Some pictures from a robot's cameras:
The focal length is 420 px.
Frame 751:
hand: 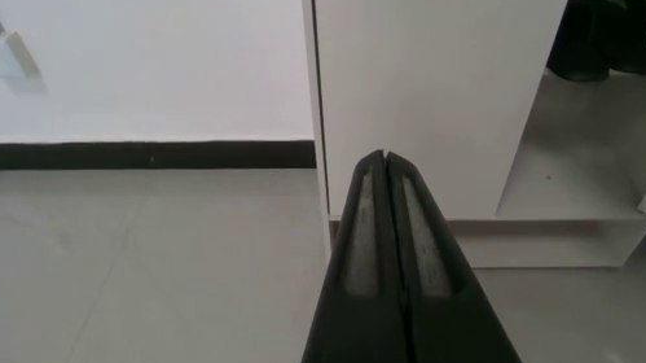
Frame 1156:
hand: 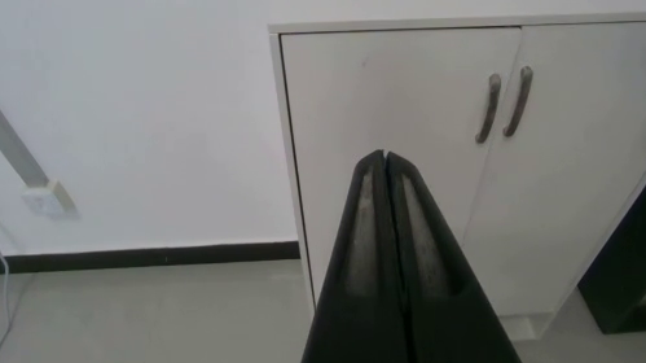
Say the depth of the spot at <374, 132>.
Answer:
0.455 meters
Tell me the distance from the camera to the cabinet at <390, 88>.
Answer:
0.417 meters
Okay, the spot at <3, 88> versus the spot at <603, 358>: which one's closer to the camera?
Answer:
The spot at <3, 88>
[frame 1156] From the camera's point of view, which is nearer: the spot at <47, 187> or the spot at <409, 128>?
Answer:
The spot at <409, 128>
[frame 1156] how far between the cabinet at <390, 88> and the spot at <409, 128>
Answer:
0.057 meters
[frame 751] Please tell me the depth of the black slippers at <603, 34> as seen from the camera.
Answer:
0.501 meters
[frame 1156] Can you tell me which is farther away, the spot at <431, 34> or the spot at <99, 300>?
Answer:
The spot at <99, 300>
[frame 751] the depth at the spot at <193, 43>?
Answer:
0.686 meters
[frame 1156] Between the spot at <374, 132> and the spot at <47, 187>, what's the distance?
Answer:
0.708 meters
